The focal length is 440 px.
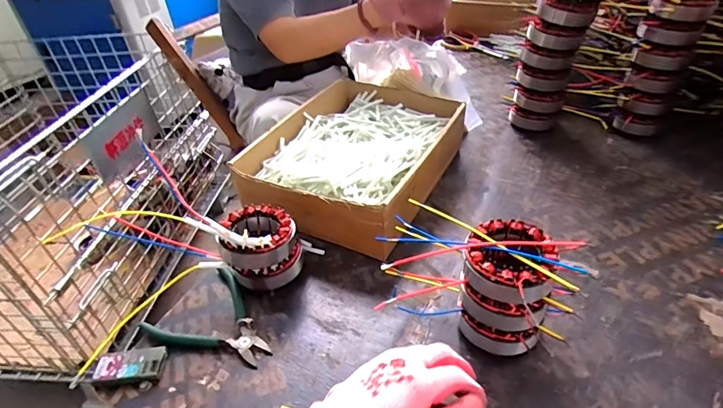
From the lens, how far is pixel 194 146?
132.7 centimetres

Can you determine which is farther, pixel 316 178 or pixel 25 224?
pixel 25 224

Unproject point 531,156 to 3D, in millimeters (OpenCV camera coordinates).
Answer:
(285, -79, 726)

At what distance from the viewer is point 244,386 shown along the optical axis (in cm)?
44.0

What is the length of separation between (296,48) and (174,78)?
475mm

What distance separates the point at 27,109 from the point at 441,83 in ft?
4.678

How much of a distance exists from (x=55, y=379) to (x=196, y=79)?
2.570ft

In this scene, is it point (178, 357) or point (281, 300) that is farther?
point (281, 300)

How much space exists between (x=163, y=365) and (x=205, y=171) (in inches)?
40.09

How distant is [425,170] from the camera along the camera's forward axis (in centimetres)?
60.1

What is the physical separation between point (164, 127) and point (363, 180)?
2.888 ft

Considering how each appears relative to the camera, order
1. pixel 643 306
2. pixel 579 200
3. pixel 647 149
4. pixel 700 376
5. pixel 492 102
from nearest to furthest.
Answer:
1. pixel 700 376
2. pixel 643 306
3. pixel 579 200
4. pixel 647 149
5. pixel 492 102

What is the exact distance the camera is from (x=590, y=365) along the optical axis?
0.430 meters

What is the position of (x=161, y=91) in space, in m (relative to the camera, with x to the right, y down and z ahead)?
(-0.543, -0.305, 1.191)

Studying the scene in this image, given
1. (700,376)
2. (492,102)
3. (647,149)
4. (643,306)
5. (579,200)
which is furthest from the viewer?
(492,102)

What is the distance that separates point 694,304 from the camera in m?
0.480

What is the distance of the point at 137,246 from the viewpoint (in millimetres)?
1107

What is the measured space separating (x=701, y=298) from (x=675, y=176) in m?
0.249

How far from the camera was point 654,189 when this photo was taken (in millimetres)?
638

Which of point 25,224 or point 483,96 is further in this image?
point 483,96

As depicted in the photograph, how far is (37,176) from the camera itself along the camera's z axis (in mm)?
822

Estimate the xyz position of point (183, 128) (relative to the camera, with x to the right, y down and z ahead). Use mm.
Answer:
(-518, -218, 1277)

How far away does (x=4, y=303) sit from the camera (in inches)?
43.30
